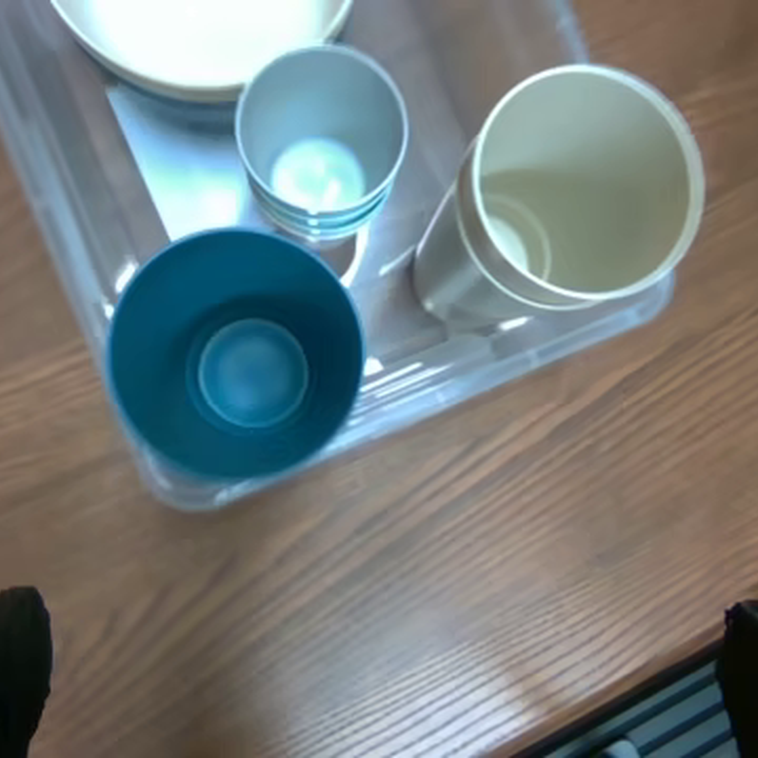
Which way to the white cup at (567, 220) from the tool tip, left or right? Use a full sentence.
For alignment with the white cup at (567, 220), the direction of travel is right.
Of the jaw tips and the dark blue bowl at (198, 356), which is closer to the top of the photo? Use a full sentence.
The dark blue bowl at (198, 356) is nearer the top of the photo than the jaw tips.
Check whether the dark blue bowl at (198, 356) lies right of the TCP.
No
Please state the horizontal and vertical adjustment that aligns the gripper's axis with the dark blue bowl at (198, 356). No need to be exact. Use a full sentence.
Aligning the claw with the dark blue bowl at (198, 356) in the gripper frame takes 0.09 metres left and 0.06 metres down.
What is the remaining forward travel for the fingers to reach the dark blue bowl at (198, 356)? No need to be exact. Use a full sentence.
Projected onto the approach axis, the distance from the fingertips to the dark blue bowl at (198, 356) comes to 0.23 metres.
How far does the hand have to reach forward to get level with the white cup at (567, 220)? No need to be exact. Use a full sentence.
The approach depth from the fingertips to the white cup at (567, 220) is about 0.29 metres.
